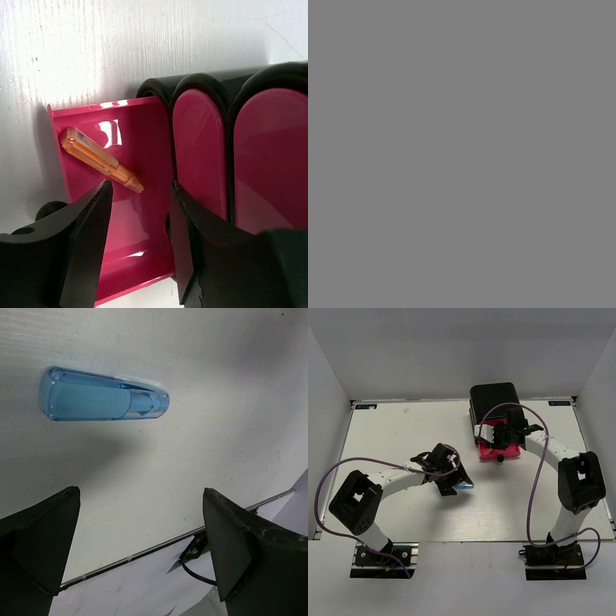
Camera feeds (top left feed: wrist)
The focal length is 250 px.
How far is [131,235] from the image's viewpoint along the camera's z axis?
0.252 metres

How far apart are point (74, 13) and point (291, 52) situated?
27.9 centimetres

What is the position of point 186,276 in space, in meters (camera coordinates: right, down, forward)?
(0.010, 0.039, 0.079)

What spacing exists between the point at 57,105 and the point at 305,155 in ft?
0.589

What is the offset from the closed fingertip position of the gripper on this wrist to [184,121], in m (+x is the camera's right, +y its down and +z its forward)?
(0.028, -0.040, 0.016)

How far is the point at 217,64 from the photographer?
0.276 m

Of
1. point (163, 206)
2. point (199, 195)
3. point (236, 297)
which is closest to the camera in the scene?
point (236, 297)

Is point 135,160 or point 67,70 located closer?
point 67,70

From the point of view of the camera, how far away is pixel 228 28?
0.274 m

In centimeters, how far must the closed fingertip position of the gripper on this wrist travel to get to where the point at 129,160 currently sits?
7.9

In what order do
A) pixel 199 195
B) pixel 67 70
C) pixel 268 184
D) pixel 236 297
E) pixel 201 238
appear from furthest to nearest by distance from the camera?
1. pixel 67 70
2. pixel 199 195
3. pixel 268 184
4. pixel 201 238
5. pixel 236 297

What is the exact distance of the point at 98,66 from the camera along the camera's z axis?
215 millimetres

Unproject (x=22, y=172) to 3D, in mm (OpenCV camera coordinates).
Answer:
(-107, 15, 201)

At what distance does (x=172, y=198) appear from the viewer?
12.6 cm

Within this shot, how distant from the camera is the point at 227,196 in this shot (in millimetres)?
147

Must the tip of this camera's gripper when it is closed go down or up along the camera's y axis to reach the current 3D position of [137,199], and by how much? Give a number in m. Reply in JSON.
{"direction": "down", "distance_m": 0.025}

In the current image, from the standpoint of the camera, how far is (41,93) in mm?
197

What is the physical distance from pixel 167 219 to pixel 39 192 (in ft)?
0.396

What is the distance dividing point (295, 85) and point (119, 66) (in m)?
0.161

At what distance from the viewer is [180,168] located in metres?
0.183

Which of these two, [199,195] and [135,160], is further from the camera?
[135,160]

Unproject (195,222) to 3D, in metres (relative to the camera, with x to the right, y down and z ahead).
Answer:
(0.014, 0.023, 0.084)

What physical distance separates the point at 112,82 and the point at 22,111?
7.9cm

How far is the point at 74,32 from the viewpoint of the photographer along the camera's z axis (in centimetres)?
20.0

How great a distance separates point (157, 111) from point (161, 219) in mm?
114

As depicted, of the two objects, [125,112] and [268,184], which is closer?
[268,184]

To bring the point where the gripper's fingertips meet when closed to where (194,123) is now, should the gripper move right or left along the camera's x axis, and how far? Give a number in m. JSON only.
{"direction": "right", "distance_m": 0.034}
